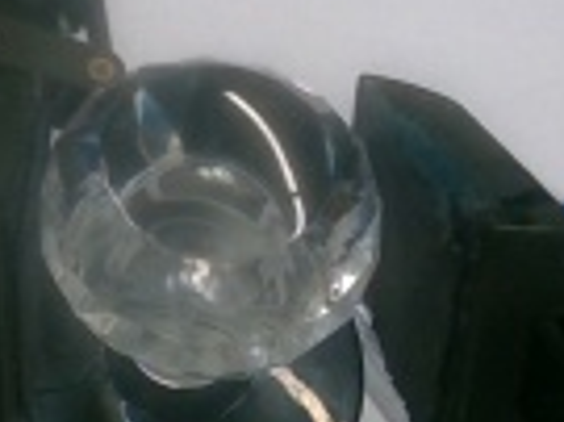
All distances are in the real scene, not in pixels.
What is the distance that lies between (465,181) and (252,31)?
0.274m

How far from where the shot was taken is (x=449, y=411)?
8.9 centimetres

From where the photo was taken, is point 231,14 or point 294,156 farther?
point 231,14

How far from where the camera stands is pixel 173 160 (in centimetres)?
9.5

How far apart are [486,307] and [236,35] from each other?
0.910ft

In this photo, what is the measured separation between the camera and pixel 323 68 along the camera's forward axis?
1.116 ft

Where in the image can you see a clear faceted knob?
(206,223)

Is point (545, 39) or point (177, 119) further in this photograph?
point (545, 39)

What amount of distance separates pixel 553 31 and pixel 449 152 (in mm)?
296

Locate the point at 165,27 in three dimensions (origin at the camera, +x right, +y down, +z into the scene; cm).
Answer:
(-4.6, -7.2, 34.8)

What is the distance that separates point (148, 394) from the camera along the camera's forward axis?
111 millimetres

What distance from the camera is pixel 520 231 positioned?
0.081 m

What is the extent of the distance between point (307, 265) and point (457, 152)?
0.060ft

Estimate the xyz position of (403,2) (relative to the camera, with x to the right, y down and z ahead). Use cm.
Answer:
(4.8, -8.4, 37.2)

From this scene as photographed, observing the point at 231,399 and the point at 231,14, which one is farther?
the point at 231,14

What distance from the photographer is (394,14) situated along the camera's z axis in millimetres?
366

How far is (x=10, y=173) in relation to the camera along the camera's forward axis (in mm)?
84

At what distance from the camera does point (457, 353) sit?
0.086 m
